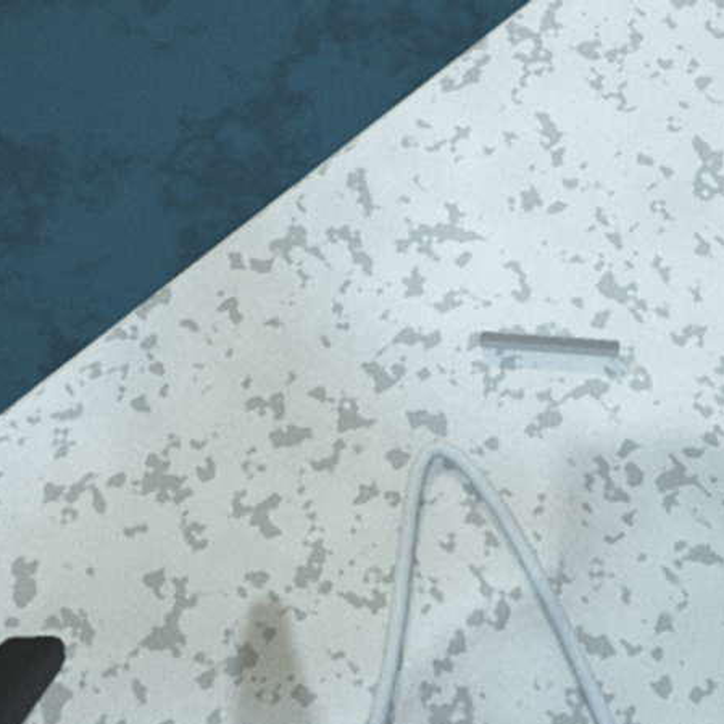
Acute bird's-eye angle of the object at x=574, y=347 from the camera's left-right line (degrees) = 5
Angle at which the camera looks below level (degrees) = 72
